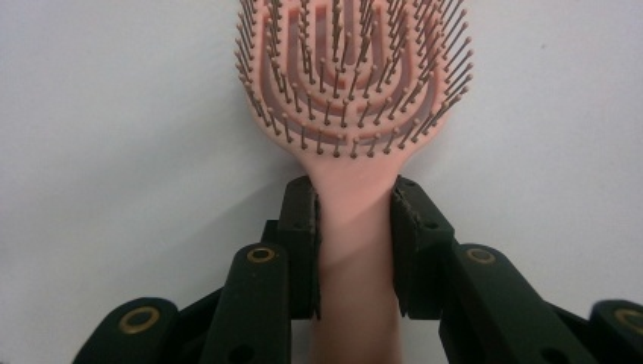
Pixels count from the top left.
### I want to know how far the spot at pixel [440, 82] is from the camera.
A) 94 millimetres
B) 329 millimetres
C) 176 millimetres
A

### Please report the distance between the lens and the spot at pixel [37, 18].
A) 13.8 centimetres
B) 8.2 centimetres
A

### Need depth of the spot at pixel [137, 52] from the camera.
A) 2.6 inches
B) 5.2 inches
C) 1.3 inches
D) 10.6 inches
B

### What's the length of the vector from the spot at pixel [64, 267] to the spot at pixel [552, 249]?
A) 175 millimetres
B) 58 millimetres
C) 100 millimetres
A

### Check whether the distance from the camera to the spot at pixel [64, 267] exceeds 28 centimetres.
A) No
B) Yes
A

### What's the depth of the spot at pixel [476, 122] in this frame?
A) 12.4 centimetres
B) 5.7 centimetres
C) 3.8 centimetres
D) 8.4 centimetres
A

